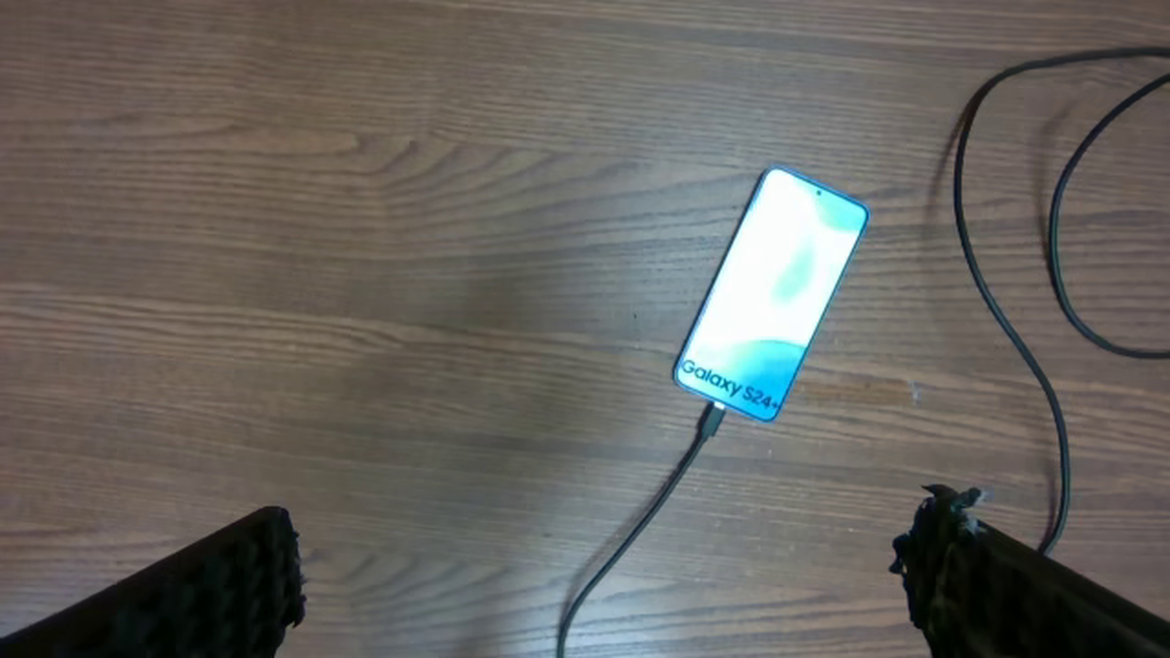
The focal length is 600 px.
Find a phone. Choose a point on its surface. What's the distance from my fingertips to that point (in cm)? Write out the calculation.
Where the fingertips would meet: at (580, 540), depth ≈ 9.5 cm
Phone: at (797, 236), depth ≈ 38.9 cm
Ahead = object depth − fingertip depth = 38.9 − 9.5 = 29.4 cm
Right of the fingertips ≈ 14.0 cm
Down from the fingertips ≈ -9.5 cm
Total distance = √(ahead² + right² + down²) = √(29.4² + 14.0² + (-9.5)²) = 33.9 cm
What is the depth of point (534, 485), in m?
0.41
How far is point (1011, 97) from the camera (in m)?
0.39
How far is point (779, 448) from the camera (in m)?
0.41
